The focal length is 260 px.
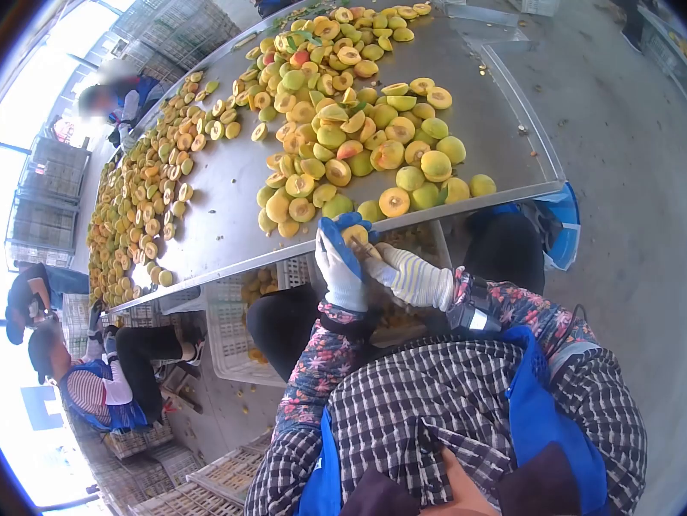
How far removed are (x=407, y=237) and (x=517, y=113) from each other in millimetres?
482

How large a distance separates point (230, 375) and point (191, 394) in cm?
77.8

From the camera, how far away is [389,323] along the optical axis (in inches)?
26.86

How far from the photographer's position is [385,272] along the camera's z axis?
1.144 ft

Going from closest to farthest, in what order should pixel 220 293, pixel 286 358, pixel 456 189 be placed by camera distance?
pixel 456 189
pixel 286 358
pixel 220 293

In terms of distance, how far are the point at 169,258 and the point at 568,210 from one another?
123.8 cm

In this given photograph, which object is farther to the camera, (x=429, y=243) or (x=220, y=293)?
(x=220, y=293)

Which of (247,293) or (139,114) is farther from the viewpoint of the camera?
(139,114)

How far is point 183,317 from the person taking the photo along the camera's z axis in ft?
3.832

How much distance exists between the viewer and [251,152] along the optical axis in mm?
685

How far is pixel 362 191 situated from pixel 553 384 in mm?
497

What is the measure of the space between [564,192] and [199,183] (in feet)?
3.539

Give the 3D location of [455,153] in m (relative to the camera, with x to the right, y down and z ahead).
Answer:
(0.221, -0.213, 0.467)

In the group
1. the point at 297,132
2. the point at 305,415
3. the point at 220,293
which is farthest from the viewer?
the point at 220,293

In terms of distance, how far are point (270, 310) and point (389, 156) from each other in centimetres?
37.4

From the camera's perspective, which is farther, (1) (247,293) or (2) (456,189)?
(1) (247,293)

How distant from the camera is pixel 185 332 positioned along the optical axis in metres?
1.130

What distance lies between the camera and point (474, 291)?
0.309 metres

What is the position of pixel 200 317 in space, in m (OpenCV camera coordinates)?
(-0.756, 0.304, 1.219)

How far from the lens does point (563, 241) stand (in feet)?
1.744

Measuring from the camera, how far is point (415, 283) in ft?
1.080

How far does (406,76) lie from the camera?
556 millimetres

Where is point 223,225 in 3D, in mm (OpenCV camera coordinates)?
(-334, -90, 676)
